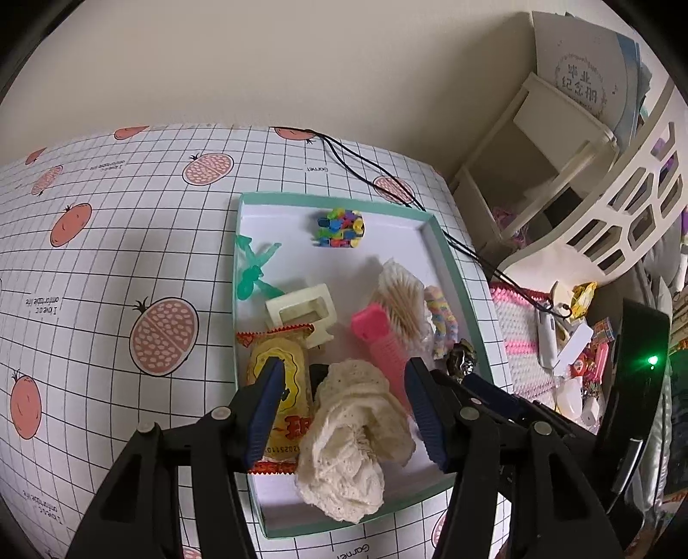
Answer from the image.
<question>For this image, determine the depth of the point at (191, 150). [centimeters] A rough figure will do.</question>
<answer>28</answer>
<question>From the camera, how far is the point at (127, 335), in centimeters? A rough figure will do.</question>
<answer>17</answer>
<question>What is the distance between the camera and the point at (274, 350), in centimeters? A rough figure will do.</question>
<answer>16</answer>
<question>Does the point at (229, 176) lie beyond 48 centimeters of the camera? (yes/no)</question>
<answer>No</answer>
